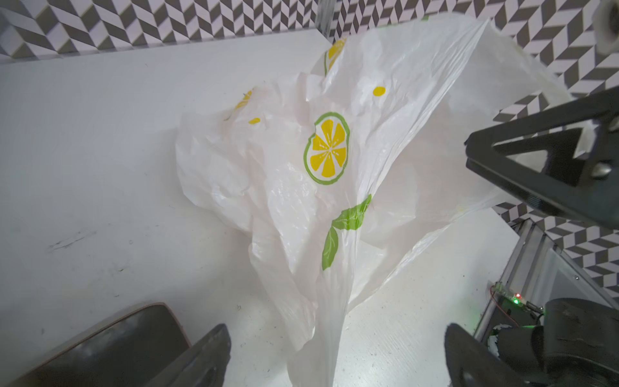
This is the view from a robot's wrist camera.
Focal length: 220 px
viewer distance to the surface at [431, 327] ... 12.4 inches
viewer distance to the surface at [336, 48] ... 8.5 inches
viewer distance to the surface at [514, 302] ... 14.2 inches
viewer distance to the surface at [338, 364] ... 10.2 inches
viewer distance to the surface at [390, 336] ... 11.5 inches
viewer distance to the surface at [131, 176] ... 11.1 inches
